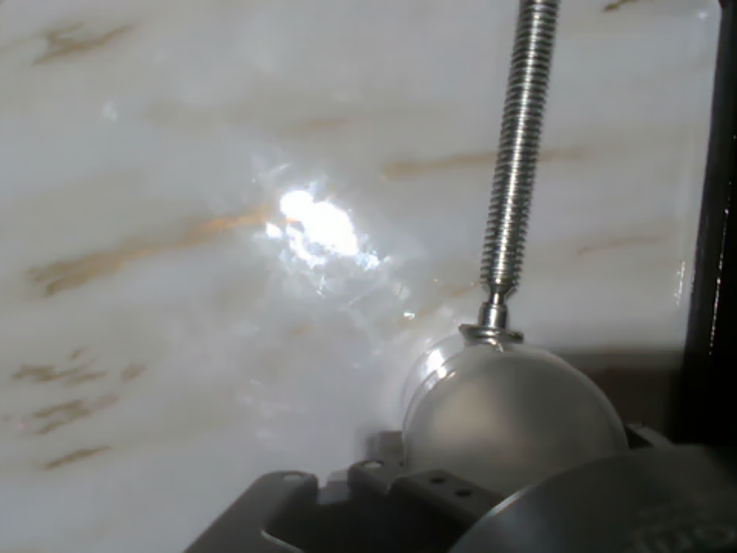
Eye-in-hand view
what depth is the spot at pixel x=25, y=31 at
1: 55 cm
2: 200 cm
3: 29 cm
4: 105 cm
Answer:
3: 29 cm
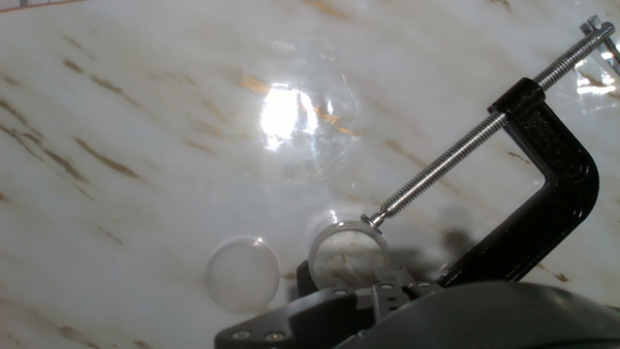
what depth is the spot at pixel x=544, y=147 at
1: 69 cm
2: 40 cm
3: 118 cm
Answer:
2: 40 cm
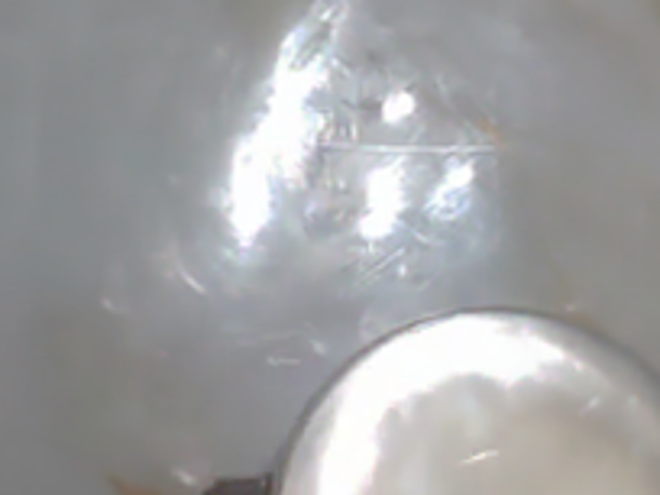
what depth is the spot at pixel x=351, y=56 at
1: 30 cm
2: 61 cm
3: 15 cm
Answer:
1: 30 cm
